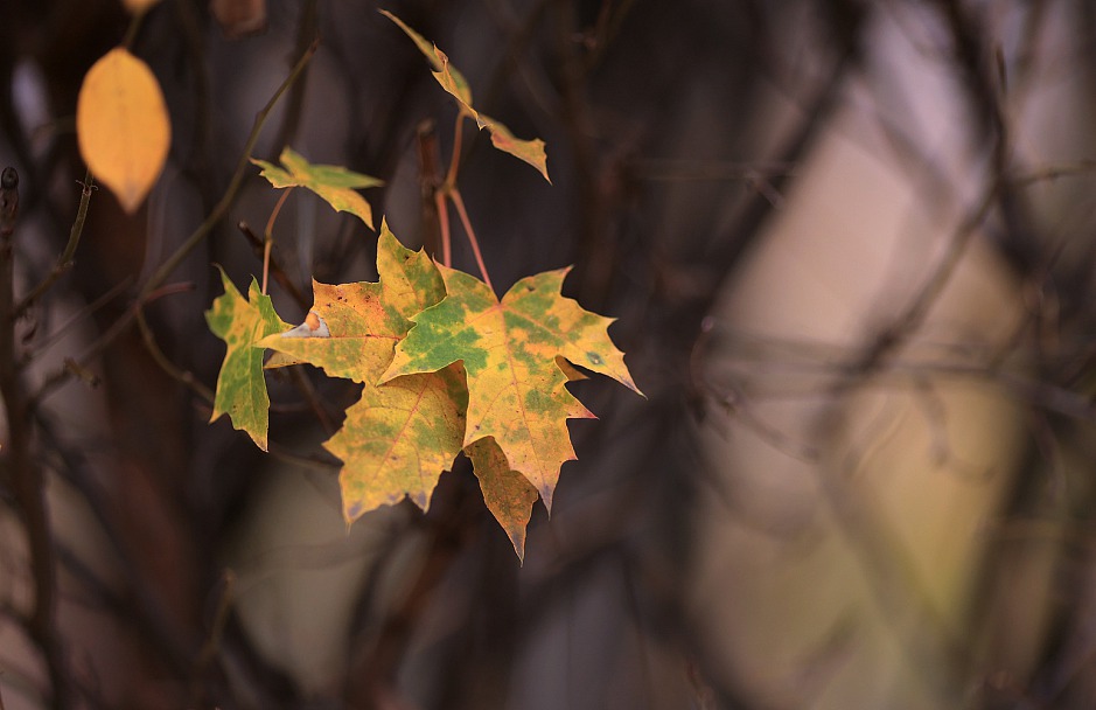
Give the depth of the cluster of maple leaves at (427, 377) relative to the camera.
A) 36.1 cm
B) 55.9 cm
A
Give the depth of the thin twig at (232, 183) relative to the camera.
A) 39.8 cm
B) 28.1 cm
A
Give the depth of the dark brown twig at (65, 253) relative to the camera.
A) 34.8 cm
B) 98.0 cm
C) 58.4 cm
A
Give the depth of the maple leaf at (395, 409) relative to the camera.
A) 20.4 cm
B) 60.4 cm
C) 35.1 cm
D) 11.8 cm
C
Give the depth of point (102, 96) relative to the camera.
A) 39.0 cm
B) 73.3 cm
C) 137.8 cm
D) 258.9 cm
A
